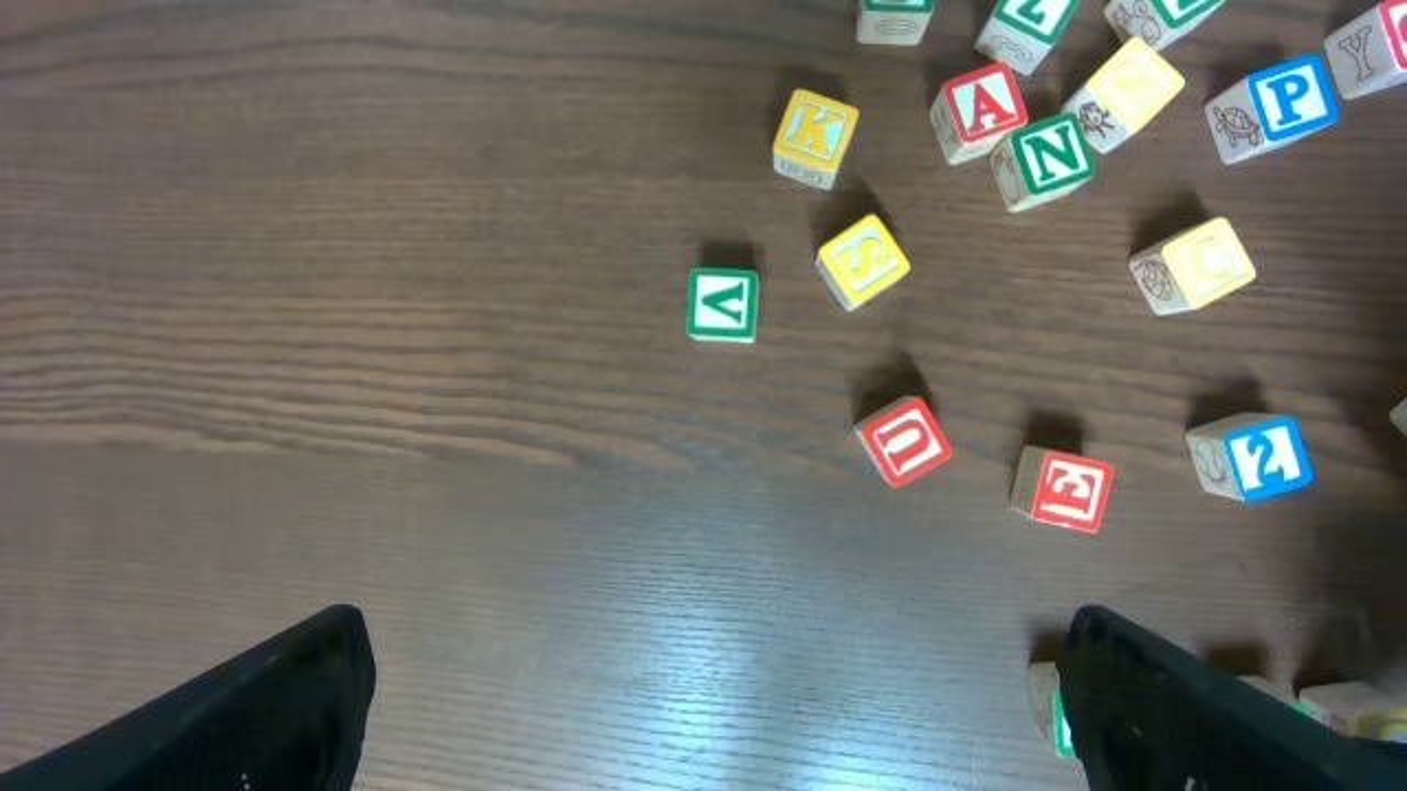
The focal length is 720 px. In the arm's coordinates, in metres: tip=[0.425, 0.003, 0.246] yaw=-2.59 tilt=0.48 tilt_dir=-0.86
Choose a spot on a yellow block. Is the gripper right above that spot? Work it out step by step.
Yellow block: at (1135, 84)
Going straight down, the gripper lands at: (748, 477)
Error right in the image ≈ 0.163 m
Error up in the image ≈ 0.172 m
Image right, in the arm's axes = (cos(yaw), sin(yaw)) = (cos(-2.59), sin(-2.59)) = (-0.852, -0.524)
Image up, in the arm's axes = (-sin(yaw), cos(yaw)) = (0.524, -0.852)
Move = error right · image right + error up · image up = 0.163 · (-0.852, -0.524) + 0.172 · (0.524, -0.852) = (-0.049, -0.232) m
Target = tip + move = (0.425, 0.003) + (-0.049, -0.232) = (0.376, -0.229) m
Length of the move = √((-0.049)² + (-0.232)²) = 0.237 m
Lined up (within 0.02 m)? 0.237 ≥ 0.02, so no
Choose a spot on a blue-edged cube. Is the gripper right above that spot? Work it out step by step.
Blue-edged cube: at (1247, 449)
Going straight down, the gripper lands at: (748, 477)
Error right in the image ≈ 0.211 m
Error up in the image ≈ 0.018 m
Image right, in the arm's axes = (cos(yaw), sin(yaw)) = (cos(-2.59), sin(-2.59)) = (-0.852, -0.524)
Image up, in the arm's axes = (-sin(yaw), cos(yaw)) = (0.524, -0.852)
Move = error right · image right + error up · image up = 0.211 · (-0.852, -0.524) + 0.018 · (0.524, -0.852) = (-0.170, -0.126) m
Target = tip + move = (0.425, 0.003) + (-0.170, -0.126) = (0.255, -0.123) m
Length of the move = √((-0.170)² + (-0.126)²) = 0.212 m
Lined up (within 0.02 m)? 0.212 ≥ 0.02, so no
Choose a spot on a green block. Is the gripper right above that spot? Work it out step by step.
Green block: at (719, 286)
Going straight down, the gripper lands at: (748, 477)
Error right in the image ≈ -0.013 m
Error up in the image ≈ 0.086 m
Image right, in the arm's axes = (cos(yaw), sin(yaw)) = (cos(-2.59), sin(-2.59)) = (-0.852, -0.524)
Image up, in the arm's axes = (-sin(yaw), cos(yaw)) = (0.524, -0.852)
Move = error right · image right + error up · image up = -0.013 · (-0.852, -0.524) + 0.086 · (0.524, -0.852) = (0.056, -0.066) m
Target = tip + move = (0.425, 0.003) + (0.056, -0.066) = (0.481, -0.063) m
Length of the move = √(0.056² + (-0.066)²) = 0.087 m
Lined up (within 0.02 m)? 0.087 ≥ 0.02, so no
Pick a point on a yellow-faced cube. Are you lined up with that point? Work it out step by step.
Yellow-faced cube: at (862, 262)
Going straight down, the gripper lands at: (748, 477)
Error right in the image ≈ 0.049 m
Error up in the image ≈ 0.098 m
Image right, in the arm's axes = (cos(yaw), sin(yaw)) = (cos(-2.59), sin(-2.59)) = (-0.852, -0.524)
Image up, in the arm's axes = (-sin(yaw), cos(yaw)) = (0.524, -0.852)
Move = error right · image right + error up · image up = 0.049 · (-0.852, -0.524) + 0.098 · (0.524, -0.852) = (0.010, -0.109) m
Target = tip + move = (0.425, 0.003) + (0.010, -0.109) = (0.435, -0.106) m
Length of the move = √(0.010² + (-0.109)²) = 0.109 m
Lined up (within 0.02 m)? 0.109 ≥ 0.02, so no
